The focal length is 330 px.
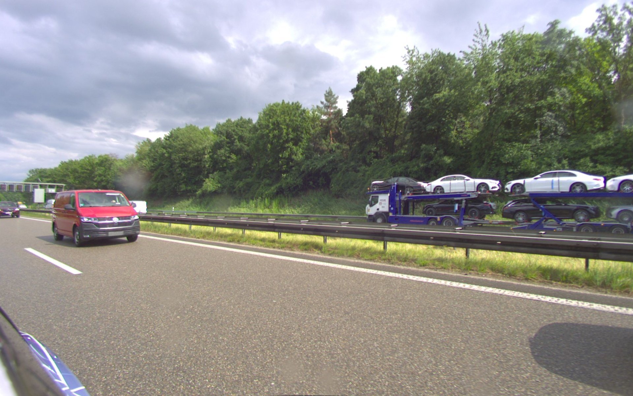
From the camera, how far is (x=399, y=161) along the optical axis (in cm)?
3629

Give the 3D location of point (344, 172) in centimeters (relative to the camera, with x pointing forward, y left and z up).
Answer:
(4356, -428, 314)

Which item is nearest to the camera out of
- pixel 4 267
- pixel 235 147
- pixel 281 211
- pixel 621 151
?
pixel 4 267

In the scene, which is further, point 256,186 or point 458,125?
point 256,186

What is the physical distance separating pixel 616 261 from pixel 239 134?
62.7 metres

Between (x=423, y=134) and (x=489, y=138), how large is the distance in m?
10.5

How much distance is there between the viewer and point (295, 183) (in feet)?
158

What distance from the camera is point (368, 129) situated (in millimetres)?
39783

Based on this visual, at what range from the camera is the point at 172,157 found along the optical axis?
6746 centimetres

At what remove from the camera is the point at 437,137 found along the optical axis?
36486 millimetres

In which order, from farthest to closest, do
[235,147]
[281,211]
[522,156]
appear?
[235,147], [281,211], [522,156]

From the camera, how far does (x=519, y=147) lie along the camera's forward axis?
30070 mm

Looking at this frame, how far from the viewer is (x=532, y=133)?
3478cm

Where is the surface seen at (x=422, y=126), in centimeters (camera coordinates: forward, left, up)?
(3502, -1185, 727)

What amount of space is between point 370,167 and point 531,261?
3897 centimetres

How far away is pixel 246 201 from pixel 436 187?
35254 millimetres

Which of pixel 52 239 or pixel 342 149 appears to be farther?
pixel 342 149

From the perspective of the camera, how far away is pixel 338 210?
38763mm

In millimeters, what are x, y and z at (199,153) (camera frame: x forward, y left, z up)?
(65573, 22335, 8460)

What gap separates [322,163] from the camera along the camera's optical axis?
4513 centimetres

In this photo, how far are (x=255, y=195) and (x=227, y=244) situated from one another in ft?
142

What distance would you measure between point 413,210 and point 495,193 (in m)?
5.58

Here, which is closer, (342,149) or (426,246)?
(426,246)
